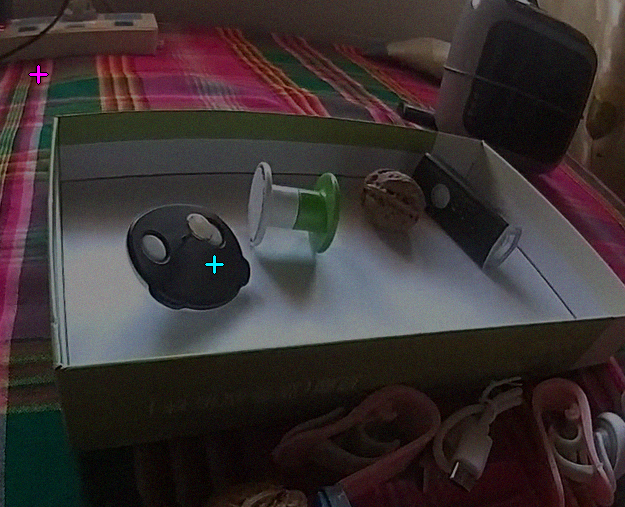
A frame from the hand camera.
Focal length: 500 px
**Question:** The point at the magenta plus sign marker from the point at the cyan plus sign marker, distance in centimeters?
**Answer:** Estimated: 27.6 cm.

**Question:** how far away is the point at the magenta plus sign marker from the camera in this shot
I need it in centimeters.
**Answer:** Roughly 32.7 cm from the viewpoint.

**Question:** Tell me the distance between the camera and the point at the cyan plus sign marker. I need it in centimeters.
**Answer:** That's 16.5 cm.

